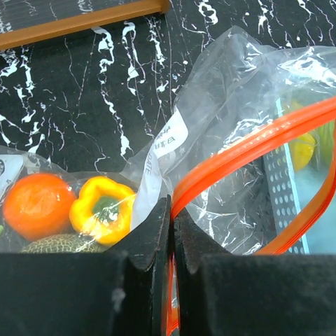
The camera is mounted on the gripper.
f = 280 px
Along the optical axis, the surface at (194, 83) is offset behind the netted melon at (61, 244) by 13.6 centimetres.
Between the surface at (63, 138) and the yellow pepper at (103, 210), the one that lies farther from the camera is the surface at (63, 138).
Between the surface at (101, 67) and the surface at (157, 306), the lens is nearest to the surface at (157, 306).
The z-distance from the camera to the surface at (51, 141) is 37.3 centimetres.
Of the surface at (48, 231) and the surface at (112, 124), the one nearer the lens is the surface at (48, 231).
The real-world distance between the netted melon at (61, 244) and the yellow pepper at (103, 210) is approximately 5.0 centimetres.
